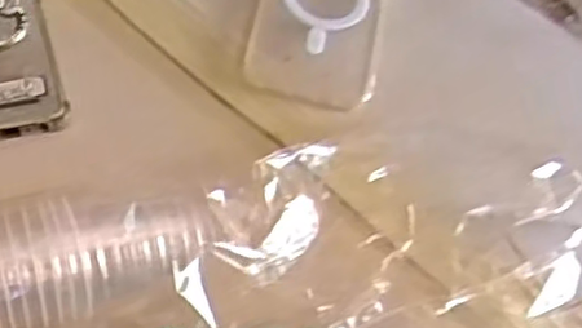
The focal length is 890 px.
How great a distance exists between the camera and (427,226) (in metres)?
0.514

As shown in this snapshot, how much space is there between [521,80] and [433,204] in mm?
162

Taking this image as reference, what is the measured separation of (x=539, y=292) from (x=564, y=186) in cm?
6.9

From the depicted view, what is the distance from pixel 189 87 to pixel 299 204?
0.111 metres

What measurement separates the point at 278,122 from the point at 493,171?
0.130 meters

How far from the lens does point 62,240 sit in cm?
42.4

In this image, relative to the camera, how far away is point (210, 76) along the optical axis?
1.882 ft

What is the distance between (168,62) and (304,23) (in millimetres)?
94

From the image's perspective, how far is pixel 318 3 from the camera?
0.614m

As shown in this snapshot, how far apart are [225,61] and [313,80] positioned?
0.057 meters

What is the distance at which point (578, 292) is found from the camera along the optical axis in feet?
1.751

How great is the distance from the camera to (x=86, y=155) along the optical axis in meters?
0.526

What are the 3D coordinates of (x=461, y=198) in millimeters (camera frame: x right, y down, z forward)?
(92, 20, 513)

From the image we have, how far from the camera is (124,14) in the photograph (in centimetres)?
59.1

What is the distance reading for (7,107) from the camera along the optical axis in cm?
51.6

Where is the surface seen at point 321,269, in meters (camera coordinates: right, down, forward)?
(0.016, 0.057, 0.487)

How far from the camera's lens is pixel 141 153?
533 mm

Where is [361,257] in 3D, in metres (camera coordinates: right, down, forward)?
(0.037, 0.050, 0.482)
